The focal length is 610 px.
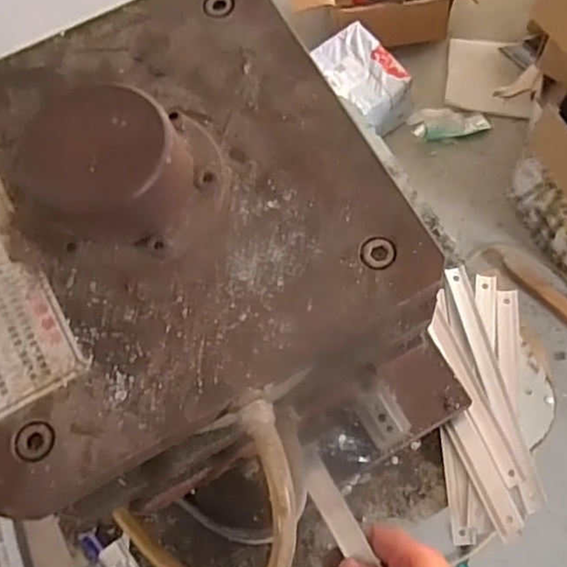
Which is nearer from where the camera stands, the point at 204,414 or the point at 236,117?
the point at 204,414

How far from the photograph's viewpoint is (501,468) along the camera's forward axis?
0.477 meters

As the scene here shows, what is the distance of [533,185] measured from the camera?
1.367 meters

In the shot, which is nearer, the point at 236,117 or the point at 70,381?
the point at 70,381

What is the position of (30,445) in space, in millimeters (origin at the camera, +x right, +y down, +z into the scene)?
(-106, 71, 284)

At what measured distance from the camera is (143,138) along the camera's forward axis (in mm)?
274

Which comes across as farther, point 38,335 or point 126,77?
point 126,77

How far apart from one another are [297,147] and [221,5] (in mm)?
101

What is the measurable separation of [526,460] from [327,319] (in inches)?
11.86

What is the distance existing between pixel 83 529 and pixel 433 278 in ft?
1.302

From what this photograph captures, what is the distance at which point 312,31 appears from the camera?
168.7 cm

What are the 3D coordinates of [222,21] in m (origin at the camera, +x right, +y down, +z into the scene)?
(-0.029, -0.139, 0.348)

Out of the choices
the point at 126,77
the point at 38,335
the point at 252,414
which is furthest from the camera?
the point at 126,77

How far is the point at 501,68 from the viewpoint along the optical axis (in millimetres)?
1694

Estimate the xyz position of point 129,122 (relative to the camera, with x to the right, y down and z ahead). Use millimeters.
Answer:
(-61, -66, 277)

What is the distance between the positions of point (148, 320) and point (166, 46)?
0.490 feet

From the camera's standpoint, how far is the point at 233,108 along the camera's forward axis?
1.072ft

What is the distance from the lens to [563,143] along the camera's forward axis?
1.186m

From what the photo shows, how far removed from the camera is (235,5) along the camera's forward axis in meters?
0.352

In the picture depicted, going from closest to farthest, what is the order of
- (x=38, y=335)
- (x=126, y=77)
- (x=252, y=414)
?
(x=252, y=414) → (x=38, y=335) → (x=126, y=77)

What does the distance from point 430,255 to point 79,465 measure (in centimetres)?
17.8

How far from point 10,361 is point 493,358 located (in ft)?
1.240

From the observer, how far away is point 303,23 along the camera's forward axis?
1681 millimetres
